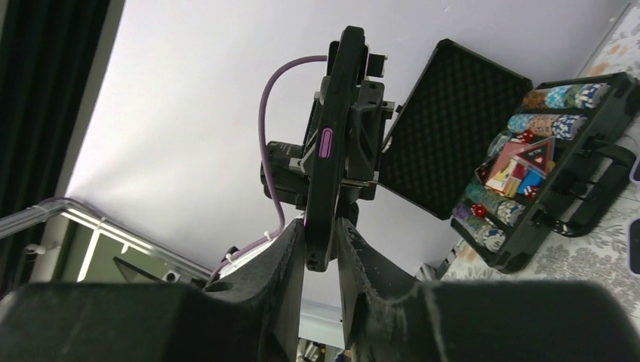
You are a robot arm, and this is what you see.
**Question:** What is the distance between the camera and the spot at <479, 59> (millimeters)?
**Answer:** 657

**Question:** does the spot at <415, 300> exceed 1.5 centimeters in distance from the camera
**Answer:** Yep.

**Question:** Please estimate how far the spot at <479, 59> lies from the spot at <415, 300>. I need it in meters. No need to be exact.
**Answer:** 0.74

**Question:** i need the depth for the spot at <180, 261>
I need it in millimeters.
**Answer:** 864

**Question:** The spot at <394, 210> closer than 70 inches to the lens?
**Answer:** Yep.

